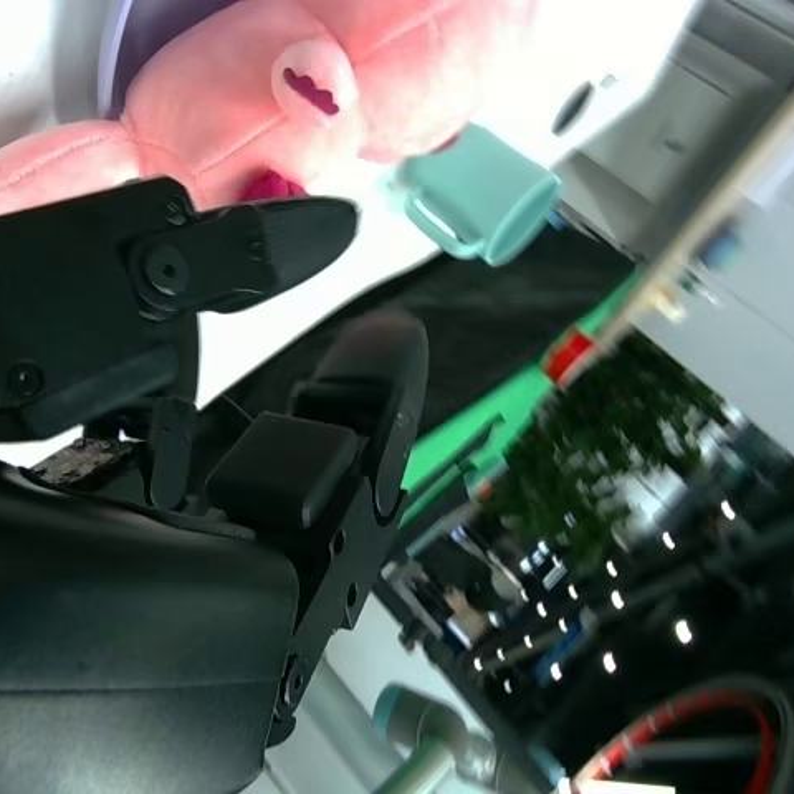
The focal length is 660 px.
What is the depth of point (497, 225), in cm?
45.2
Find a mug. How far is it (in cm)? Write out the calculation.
Pixel: (482, 199)
Edges: (441, 246), (505, 144)
Apparent span = √((505 − 441)² + (246 − 144)²) = 120 px
Real span ≈ 8.7 cm
Distance from the camera = focal length × real span ÷ apparent span = 660 × 8.7 ÷ 120 = 47.8 cm
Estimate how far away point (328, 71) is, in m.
0.21
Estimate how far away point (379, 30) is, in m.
0.23
